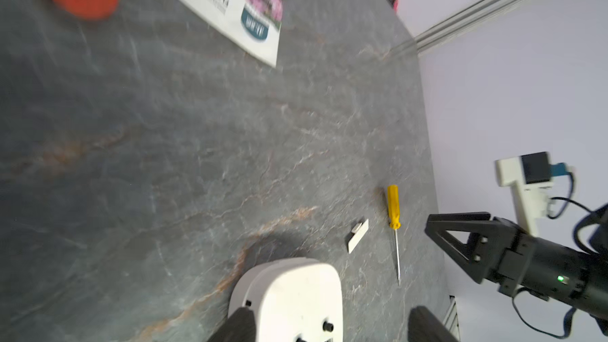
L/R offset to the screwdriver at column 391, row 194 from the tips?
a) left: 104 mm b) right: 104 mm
b
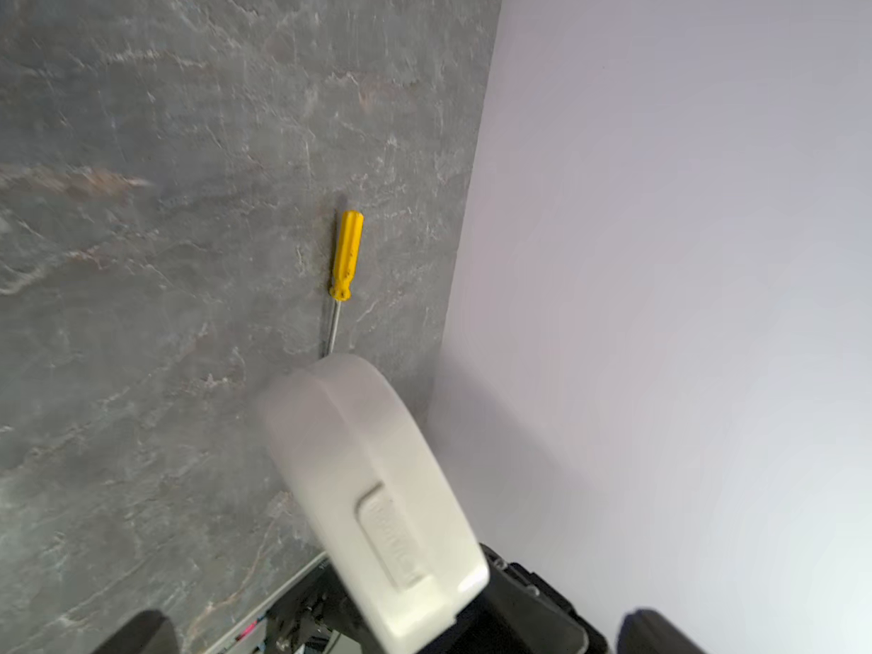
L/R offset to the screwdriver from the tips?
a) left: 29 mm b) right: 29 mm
a
